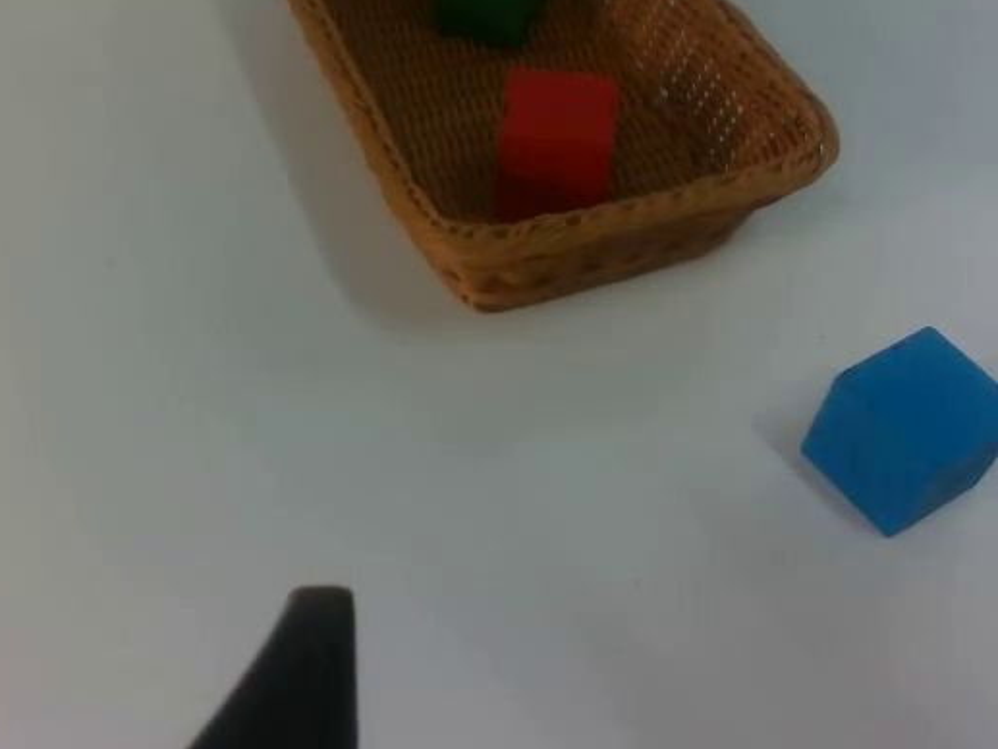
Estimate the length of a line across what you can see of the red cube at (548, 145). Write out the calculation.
True size ≈ 4.8 cm
Edge pixels: (499, 142), (612, 151)
Size in pixels = √((612 - 499)² + (151 - 142)²) = 113 px
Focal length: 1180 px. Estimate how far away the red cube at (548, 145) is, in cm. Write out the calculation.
Distance from the camera = focal length · true size / size in pixels = 1180 · 4.8 / 113 = 50.1 cm
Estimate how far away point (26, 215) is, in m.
0.560
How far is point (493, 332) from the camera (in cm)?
51.8
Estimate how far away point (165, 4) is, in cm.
67.1
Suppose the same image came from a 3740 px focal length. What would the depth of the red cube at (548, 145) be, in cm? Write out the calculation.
Distance from the camera = focal length · true size / size in pixels = 3740 · 4.8 / 113 = 158.9 cm
